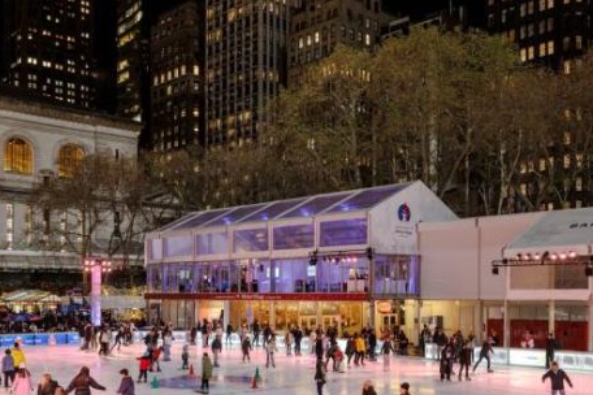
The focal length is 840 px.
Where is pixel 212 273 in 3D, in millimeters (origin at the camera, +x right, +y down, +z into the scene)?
(-5259, 4778, 52611)

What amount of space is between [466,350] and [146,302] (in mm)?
34356

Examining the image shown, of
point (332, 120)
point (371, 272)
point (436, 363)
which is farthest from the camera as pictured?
point (332, 120)

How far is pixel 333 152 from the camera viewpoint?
5748cm

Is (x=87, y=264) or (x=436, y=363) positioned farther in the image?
(x=87, y=264)

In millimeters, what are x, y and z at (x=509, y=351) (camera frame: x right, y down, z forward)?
(8696, 6301, 33966)

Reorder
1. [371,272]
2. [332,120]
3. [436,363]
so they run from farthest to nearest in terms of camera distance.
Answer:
[332,120], [371,272], [436,363]

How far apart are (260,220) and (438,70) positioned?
14791 millimetres

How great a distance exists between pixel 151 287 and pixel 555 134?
28.9 metres

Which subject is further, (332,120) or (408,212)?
(332,120)

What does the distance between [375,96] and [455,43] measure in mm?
6294

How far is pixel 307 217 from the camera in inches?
1799

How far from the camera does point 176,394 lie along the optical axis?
2477 cm

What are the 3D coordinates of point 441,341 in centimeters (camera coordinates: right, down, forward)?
(582, 576, 3338)

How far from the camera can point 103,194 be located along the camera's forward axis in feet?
229

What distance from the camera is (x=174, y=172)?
67.6 metres

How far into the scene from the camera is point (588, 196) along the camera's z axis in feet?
200

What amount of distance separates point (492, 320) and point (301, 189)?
26.3 m

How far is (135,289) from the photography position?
67892 mm

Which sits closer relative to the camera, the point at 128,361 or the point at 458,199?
the point at 128,361

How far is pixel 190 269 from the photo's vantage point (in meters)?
54.5

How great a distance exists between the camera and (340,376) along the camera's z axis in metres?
29.4

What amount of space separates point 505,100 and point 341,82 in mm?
13287
